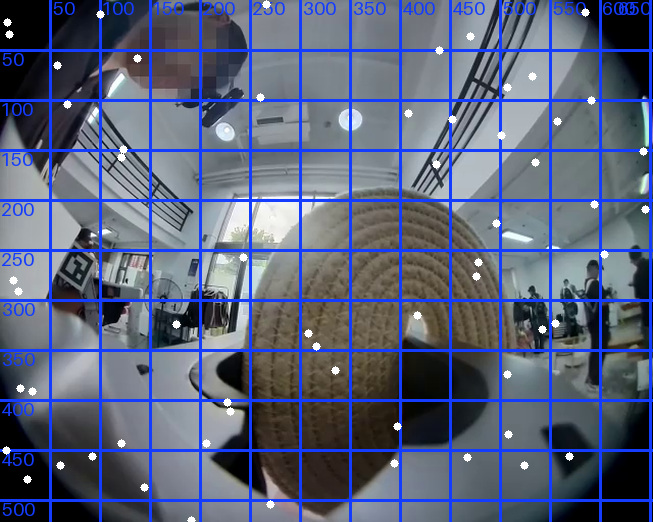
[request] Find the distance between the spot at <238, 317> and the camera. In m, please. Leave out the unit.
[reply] 3.00
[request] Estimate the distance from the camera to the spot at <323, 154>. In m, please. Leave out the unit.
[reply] 4.17
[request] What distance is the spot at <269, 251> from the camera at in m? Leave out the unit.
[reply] 3.53
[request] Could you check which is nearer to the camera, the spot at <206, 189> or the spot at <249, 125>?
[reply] spot at <249, 125>
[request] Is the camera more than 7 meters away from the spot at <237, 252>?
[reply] No
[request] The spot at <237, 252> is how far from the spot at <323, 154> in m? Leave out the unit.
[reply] 3.77
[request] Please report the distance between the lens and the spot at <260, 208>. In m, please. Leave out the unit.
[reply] 4.08
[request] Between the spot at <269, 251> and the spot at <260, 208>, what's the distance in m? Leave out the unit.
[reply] 1.49
